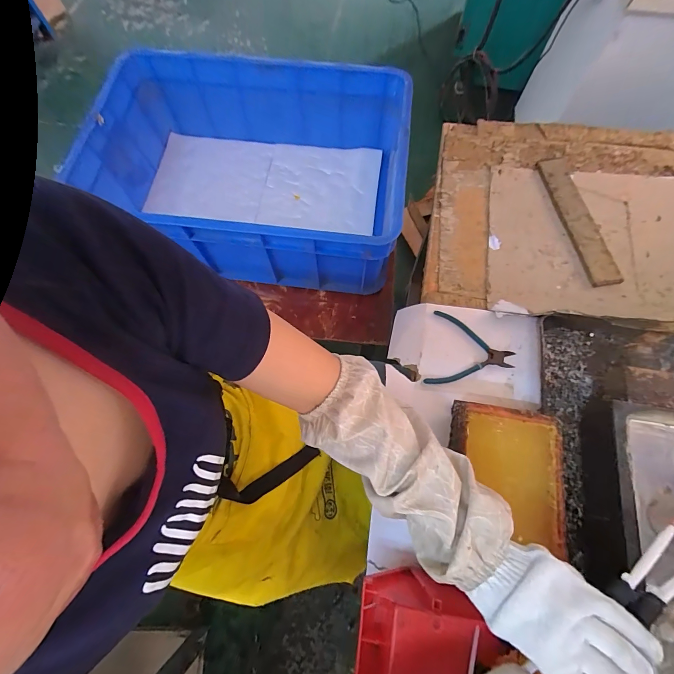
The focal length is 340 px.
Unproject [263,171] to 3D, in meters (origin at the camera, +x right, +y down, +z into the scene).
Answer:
(-0.184, -0.413, 0.845)

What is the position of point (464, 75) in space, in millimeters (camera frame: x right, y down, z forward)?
(642, -1318, 1702)

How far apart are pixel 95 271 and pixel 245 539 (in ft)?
1.325

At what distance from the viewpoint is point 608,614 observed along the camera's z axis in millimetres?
282

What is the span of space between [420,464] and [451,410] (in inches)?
9.26

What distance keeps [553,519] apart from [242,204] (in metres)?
0.829

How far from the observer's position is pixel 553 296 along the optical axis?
0.619 m

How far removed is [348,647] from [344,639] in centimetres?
2.2

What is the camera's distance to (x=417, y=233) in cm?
148.6

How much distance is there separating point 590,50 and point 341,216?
43.60 inches

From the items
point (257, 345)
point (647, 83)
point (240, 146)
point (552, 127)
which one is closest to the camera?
point (257, 345)

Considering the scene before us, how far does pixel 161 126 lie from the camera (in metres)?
0.784

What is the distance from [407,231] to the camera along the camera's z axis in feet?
4.924

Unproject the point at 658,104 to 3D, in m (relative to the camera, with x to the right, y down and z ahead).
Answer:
(1.104, -0.798, 1.159)

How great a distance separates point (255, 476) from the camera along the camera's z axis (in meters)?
0.454

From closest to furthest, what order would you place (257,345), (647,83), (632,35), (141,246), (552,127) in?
(141,246)
(257,345)
(552,127)
(632,35)
(647,83)

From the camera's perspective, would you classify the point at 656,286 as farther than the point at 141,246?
Yes

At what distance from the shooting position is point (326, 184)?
0.821 meters

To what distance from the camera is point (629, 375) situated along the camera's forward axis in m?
0.472

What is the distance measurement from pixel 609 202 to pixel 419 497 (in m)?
0.731

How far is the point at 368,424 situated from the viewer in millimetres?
313

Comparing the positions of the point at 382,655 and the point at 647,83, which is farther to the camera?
the point at 647,83

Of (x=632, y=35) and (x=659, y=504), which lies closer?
(x=659, y=504)
